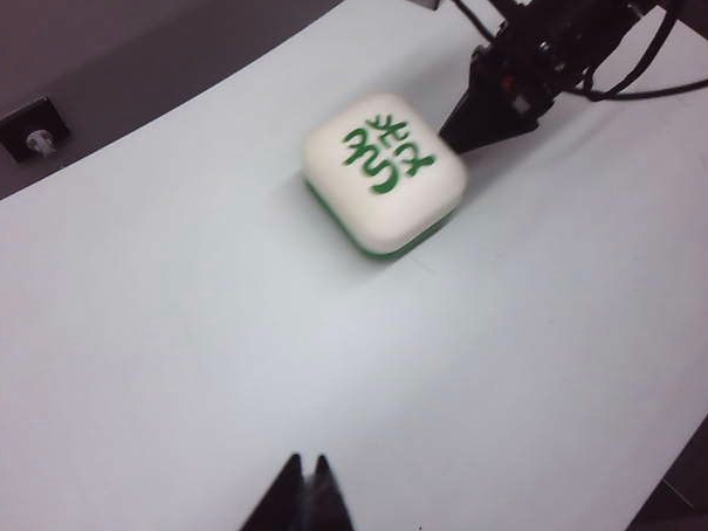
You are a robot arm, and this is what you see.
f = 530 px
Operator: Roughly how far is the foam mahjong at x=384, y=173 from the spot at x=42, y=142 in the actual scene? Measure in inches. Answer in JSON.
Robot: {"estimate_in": 25.3}
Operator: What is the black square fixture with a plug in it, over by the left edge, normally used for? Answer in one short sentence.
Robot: It is used to supply electricity to plugged-in devices.
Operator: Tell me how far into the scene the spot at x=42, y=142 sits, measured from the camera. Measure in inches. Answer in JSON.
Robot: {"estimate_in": 30.3}
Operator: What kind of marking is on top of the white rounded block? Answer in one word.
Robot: Character
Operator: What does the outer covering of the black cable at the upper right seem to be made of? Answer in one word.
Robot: Rubber
